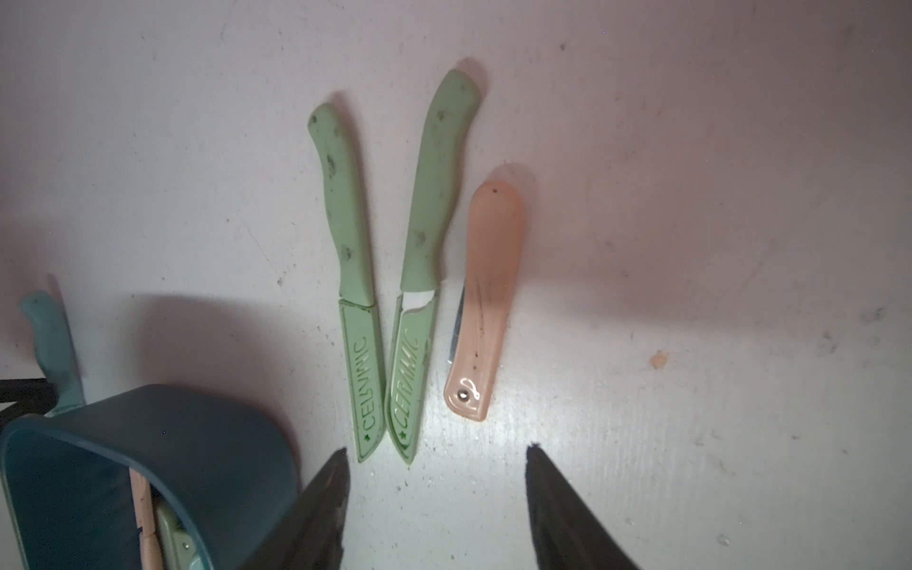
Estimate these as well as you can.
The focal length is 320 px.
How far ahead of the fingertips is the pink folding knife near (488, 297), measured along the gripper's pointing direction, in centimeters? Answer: Close to 6.1 centimeters.
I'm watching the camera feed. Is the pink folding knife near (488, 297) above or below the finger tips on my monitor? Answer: In the image, the pink folding knife near (488, 297) is above the finger tips.
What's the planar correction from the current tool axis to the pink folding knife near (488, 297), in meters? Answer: It's 0.018 meters right and 0.021 meters up in the gripper's frame.
